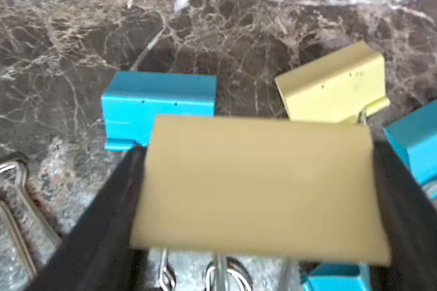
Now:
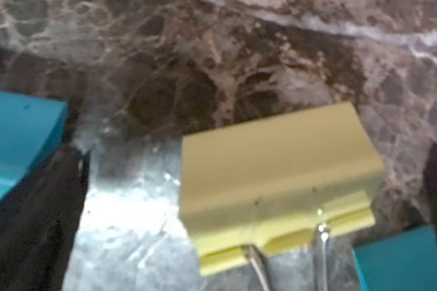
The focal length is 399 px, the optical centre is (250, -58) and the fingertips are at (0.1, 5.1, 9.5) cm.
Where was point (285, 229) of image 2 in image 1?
[345, 115]
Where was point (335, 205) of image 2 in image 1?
[366, 93]
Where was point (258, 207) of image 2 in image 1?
[324, 89]
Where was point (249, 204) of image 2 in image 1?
[319, 88]
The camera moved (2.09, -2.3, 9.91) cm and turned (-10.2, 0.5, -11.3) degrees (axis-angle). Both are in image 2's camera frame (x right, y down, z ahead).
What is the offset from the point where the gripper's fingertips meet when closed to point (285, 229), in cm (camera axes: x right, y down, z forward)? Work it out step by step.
Match in image 1: (345, 115)
Lens distortion: small
Without the rotation = (345, 115) rotated by (10.2, -0.5, 11.3) degrees = (309, 50)
Parallax in y = 50 - 229 = -179 px
Pixels from centre = 50 - (-58) = 108 px
Depth = (focal length × move down - pixels from centre × move ahead) / parallax = (399 × (-2.3) - 108 × 9.91) / (-179) = (-917.7 - 1070.28) / (-179) = -1987.98 / (-179) = 11.1 cm
Right of the camera ≈ 1.0 cm
Down from the camera ≈ 7.5 cm
Offset = (right, down, depth) - fingertips = (1.0, 7.5, 11.1) - (0.1, 5.1, 9.5) = (0.9, 2.4, 1.6) cm
Between the fingers? no
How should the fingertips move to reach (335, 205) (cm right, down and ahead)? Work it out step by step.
Match in image 1: (366, 93)
Lens distortion: small
Without the rotation = (366, 93) rotated by (10.2, -0.5, 11.3) degrees = (333, 34)
Parallax in y = 34 - 205 = -171 px
Pixels from centre = 34 - (-58) = 92 px
Depth = (focal length × move down - pixels from centre × move ahead) / parallax = (399 × (-2.3) - 92 × 9.91) / (-171) = (-917.7 - 911.72) / (-171) = -1829.42 / (-171) = 10.7 cm
Right of the camera ≈ 2.3 cm
Down from the camera ≈ 6.6 cm
Offset = (right, down, depth) - fingertips = (2.3, 6.6, 10.7) - (0.1, 5.1, 9.5) = (2.2, 1.5, 1.2) cm
Between the fingers? no
